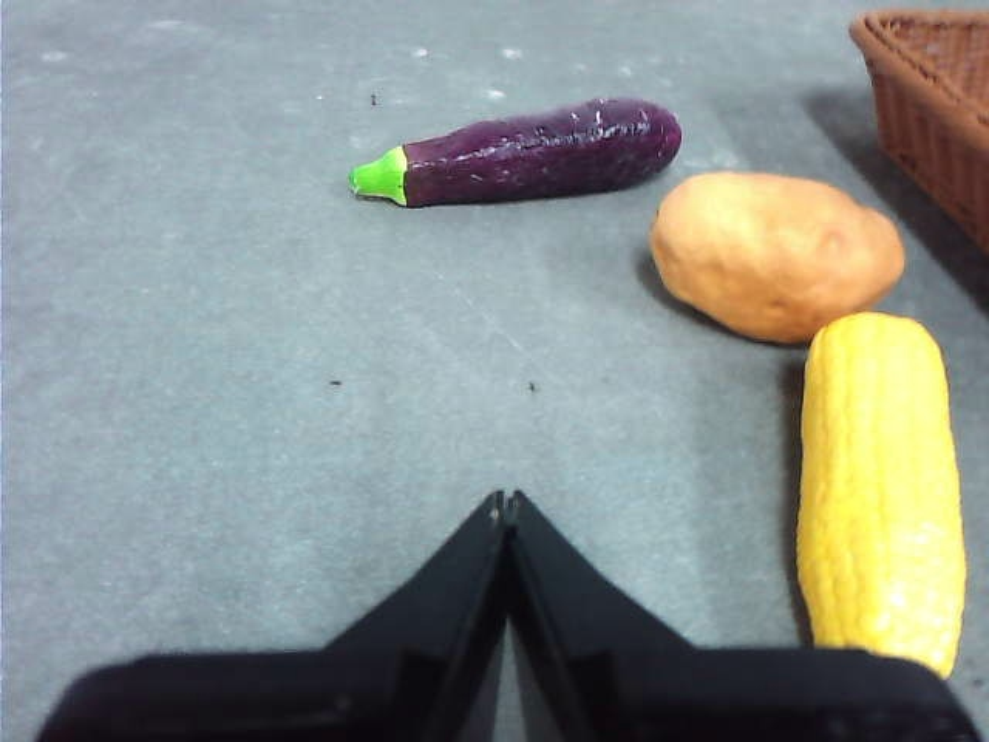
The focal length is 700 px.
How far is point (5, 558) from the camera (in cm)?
20.4
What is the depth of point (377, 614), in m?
0.086
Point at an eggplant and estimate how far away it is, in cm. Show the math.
Position in the image: (526, 152)
Endpoints: (350, 177), (679, 136)
Apparent size = sqrt((679 - 350)**2 + (177 - 136)**2) = 332 px
Actual size ~ 17.0 cm
Depth = focal length * actual size / apparent size = 700 * 17.0 / 332 = 35.8 cm
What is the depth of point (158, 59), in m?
0.467
